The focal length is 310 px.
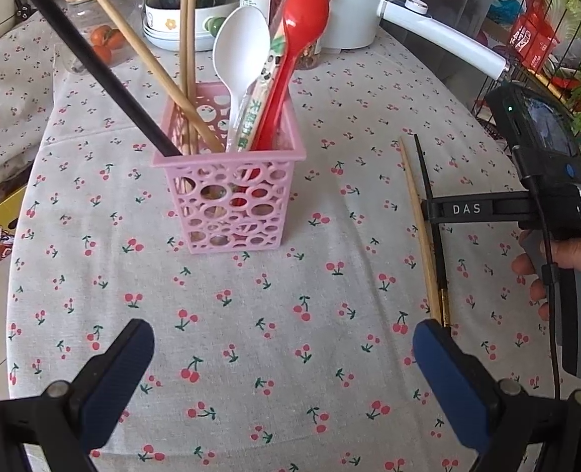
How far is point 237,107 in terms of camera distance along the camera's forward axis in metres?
0.178

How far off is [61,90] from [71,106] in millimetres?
64

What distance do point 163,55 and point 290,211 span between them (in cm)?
32.5

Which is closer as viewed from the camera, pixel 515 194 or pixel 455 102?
pixel 515 194

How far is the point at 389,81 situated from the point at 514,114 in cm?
28.2

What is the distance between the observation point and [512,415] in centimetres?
5.2

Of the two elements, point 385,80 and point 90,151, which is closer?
point 90,151

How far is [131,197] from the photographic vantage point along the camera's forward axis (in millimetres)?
242

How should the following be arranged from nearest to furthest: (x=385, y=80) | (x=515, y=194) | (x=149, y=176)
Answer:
1. (x=515, y=194)
2. (x=149, y=176)
3. (x=385, y=80)

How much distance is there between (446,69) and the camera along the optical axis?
0.970m

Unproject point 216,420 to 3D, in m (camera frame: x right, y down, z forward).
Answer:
(-0.046, 0.116, 0.164)

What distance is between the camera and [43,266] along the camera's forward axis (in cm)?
19.6

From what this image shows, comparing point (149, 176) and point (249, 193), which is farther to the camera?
point (149, 176)

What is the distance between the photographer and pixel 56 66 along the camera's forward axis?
35.2 cm

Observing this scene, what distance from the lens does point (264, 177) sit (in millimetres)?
165

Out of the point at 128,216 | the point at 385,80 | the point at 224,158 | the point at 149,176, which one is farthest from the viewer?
the point at 385,80

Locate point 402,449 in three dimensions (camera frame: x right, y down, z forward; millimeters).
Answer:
(77, 145, 163)

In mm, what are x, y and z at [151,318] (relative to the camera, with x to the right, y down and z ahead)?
(-96, 57, 194)

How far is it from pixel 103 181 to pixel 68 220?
0.050m

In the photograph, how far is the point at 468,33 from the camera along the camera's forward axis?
2.884ft

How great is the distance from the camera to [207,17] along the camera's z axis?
0.322 meters

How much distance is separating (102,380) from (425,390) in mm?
205

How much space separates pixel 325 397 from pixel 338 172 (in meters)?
0.198
